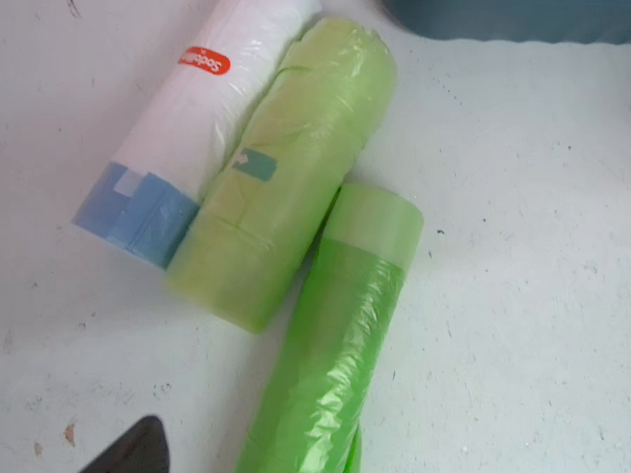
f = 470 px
depth to the point at column 245, row 405: 0.233 m
the point at column 587, row 176 range from camera: 0.252 m
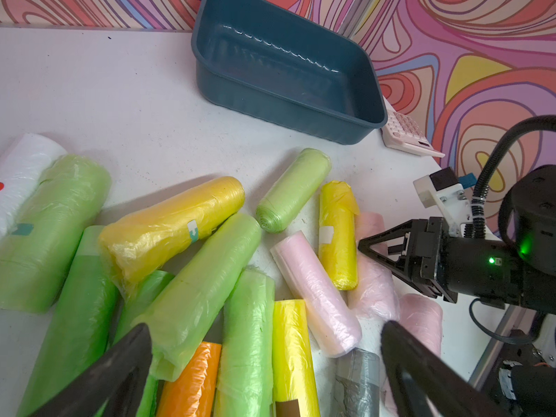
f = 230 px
depth to the point at column 287, row 346: 0.235 m
the point at column 296, row 322 range from camera: 0.246 m
